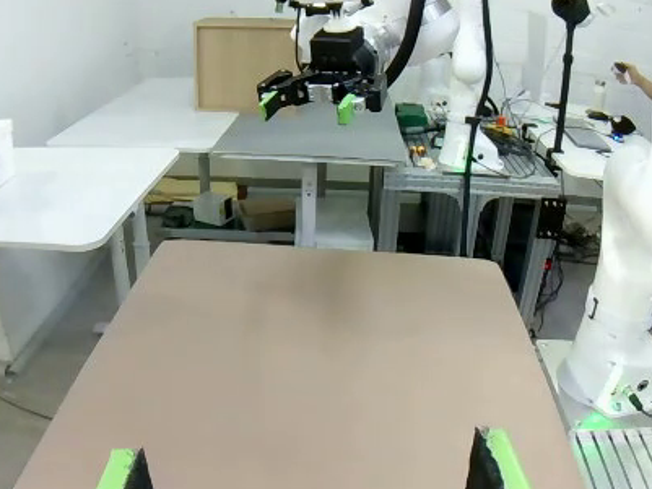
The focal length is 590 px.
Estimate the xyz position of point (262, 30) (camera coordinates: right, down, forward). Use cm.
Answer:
(-23.5, -84.5, 220.5)

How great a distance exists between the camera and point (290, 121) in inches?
89.29

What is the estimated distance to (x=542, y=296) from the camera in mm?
2780

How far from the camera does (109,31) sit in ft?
9.401

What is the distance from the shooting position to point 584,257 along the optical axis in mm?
3260

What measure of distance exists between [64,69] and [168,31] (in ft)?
4.312

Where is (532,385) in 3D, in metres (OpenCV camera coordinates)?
(0.270, 0.179, 0.718)

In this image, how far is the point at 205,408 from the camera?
65.3cm

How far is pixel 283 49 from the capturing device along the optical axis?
2.241 metres

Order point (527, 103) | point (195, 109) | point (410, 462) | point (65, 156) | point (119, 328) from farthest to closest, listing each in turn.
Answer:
point (527, 103), point (195, 109), point (65, 156), point (119, 328), point (410, 462)

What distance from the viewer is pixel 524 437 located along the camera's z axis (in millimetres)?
633

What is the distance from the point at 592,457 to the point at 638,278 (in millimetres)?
272

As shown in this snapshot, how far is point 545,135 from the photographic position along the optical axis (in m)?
2.350

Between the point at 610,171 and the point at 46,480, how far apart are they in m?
0.860

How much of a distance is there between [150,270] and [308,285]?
26.1 centimetres

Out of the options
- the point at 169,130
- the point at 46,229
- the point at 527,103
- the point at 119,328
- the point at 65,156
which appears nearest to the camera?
the point at 119,328

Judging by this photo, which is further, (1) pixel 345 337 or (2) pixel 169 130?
(2) pixel 169 130

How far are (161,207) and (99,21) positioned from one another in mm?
1157

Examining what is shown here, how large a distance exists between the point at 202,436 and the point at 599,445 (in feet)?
1.971

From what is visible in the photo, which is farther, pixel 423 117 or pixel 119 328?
pixel 423 117

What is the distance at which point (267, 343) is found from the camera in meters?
0.776

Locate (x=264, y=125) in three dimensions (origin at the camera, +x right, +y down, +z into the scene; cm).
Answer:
(-22.9, -45.1, 219.6)

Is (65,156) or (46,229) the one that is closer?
(46,229)
